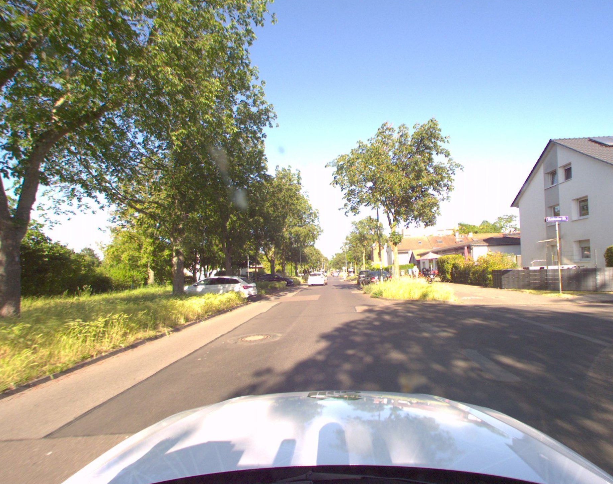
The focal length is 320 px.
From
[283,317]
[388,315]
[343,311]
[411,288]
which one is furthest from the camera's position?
[411,288]

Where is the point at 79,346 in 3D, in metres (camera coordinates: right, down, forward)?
(-4.35, 2.00, 6.45)

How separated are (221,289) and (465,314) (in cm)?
1292

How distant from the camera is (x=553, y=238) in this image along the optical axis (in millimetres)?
22928

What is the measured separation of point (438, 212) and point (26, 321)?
1605 cm

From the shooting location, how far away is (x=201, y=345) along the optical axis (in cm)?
718

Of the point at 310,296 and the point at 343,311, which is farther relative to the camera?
the point at 310,296

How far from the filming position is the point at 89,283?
23374 mm

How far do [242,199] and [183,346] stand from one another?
11.1m

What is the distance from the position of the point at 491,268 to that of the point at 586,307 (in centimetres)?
952

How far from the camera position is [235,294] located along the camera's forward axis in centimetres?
1610

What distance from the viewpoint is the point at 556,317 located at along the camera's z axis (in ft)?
26.1

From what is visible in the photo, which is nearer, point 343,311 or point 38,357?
point 38,357

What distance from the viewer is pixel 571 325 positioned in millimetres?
6990

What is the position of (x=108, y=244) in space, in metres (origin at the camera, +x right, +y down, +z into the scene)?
(-16.58, 0.27, 28.81)

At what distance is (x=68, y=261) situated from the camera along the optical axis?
21.0m

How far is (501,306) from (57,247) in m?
23.2

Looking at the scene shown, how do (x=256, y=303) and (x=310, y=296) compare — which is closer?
(x=256, y=303)

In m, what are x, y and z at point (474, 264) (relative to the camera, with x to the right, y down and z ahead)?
(11.58, 1.53, 21.43)

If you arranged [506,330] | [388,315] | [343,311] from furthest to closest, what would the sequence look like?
1. [343,311]
2. [388,315]
3. [506,330]

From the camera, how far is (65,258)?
20814 millimetres

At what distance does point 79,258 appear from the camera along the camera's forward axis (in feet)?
73.8

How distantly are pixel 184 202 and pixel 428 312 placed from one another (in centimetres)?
1301
